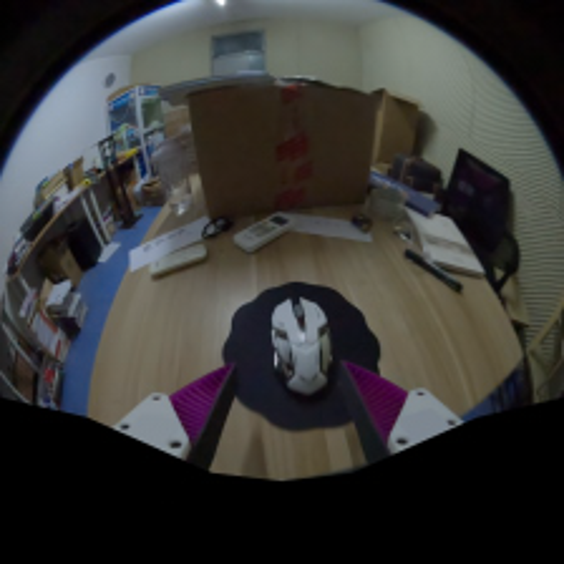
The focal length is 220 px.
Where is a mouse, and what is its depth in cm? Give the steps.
Position in the image: (300, 328)
Opposite edges: (275, 346), (331, 346)
Size in pixels = 331 - 275 = 56 px
Actual size ≈ 6.1 cm
Distance from the camera = focal length · actual size / size in pixels = 220 · 6.1 / 56 = 24.0 cm
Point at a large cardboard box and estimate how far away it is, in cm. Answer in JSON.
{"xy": [260, 147], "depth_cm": 38.6}
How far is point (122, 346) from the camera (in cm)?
26.5
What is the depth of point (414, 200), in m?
0.535
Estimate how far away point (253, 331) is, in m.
0.288
